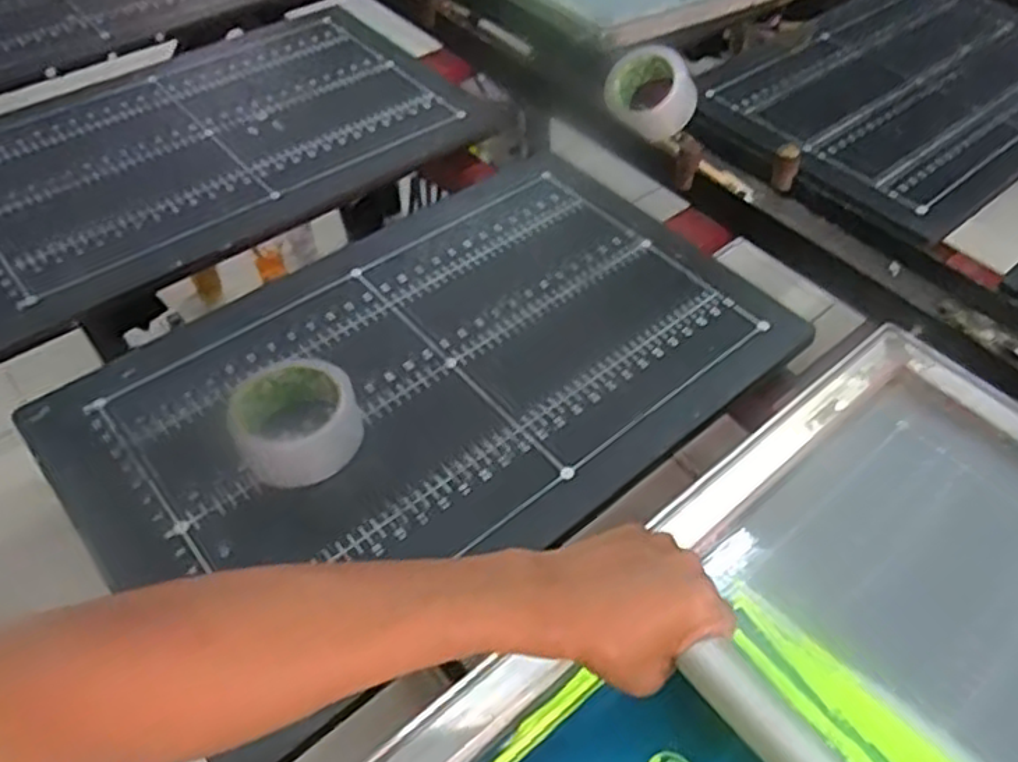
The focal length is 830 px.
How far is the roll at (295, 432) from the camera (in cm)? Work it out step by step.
Opposite edges: (227, 423), (364, 424)
Physical size ≈ 11.3 cm
Size in pixels = √((364 - 227)² + (424 - 423)²) = 137 px
Distance from the camera = focal length · physical size / size in pixels = 830 · 11.3 / 137 = 68.5 cm
